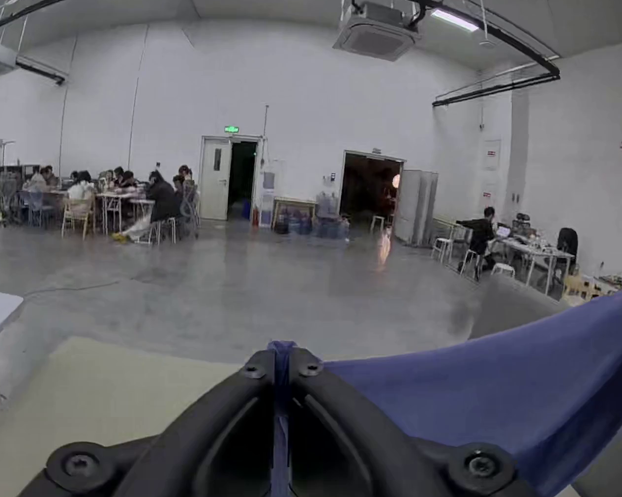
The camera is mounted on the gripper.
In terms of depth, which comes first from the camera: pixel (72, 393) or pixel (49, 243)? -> pixel (72, 393)
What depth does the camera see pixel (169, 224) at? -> about 4.5 m
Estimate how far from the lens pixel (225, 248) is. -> about 4.5 m
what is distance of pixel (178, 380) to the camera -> about 0.9 m
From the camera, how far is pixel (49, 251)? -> about 2.9 m
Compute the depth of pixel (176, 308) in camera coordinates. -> about 2.4 m
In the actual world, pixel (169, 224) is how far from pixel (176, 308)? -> about 2.6 m
